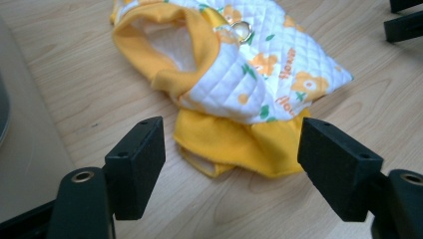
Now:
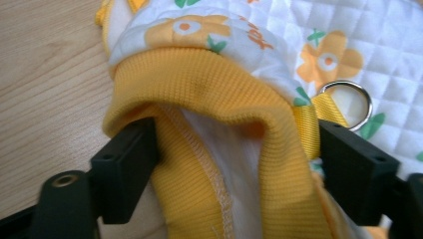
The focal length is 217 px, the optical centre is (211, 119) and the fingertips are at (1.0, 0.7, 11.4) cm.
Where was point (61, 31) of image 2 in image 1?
[90, 27]
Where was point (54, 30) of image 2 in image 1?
[86, 27]
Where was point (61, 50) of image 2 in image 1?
[91, 34]
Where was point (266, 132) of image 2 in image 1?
[187, 15]
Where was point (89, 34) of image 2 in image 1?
[105, 27]
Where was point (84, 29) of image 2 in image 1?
[102, 26]
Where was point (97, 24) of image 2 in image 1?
[109, 23]
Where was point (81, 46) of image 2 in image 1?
[101, 32]
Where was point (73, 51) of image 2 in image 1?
[97, 34]
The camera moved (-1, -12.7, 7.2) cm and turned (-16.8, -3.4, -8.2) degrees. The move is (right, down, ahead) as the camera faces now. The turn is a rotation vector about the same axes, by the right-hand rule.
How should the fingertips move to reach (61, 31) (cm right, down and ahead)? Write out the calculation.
In image 1: (90, 27)
Lens distortion: small
With the camera's turn undone = (90, 27) rotated by (16.8, 3.4, 8.2) degrees = (105, -77)
Shift in y = -77 - 31 = -108 px
Pixels from centre = -77 - 119 = -196 px
Depth = (focal length × move down - pixels from centre × move ahead) / shift = (217 × (-12.7) - (-196) × 7.2) / (-108) = (-2755.9 - (-1411.2)) / (-108) = -1344.7 / (-108) = 12.5 cm
Right of the camera ≈ -8.8 cm
Down from the camera ≈ -5.2 cm
From the fingertips = (right, down, depth) - fingertips = (-8.8, -5.2, 12.5) - (1.0, 0.7, 11.4) = (-9.8, -5.9, 1.1) cm
If I closed now, would that point be between the fingertips? no
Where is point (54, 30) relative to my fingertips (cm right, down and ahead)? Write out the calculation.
In image 1: (86, 27)
Lens distortion: small
With the camera's turn undone = (86, 27) rotated by (16.8, 3.4, 8.2) degrees = (101, -77)
Shift in y = -77 - 30 = -107 px
Pixels from centre = -77 - 119 = -196 px
Depth = (focal length × move down - pixels from centre × move ahead) / shift = (217 × (-12.7) - (-196) × 7.2) / (-107) = (-2755.9 - (-1411.2)) / (-107) = -1344.7 / (-107) = 12.6 cm
Right of the camera ≈ -9.2 cm
Down from the camera ≈ -5.3 cm
From the fingertips = (right, down, depth) - fingertips = (-9.2, -5.3, 12.6) - (1.0, 0.7, 11.4) = (-10.2, -6.0, 1.2) cm
If I closed now, would that point be between the fingertips? no
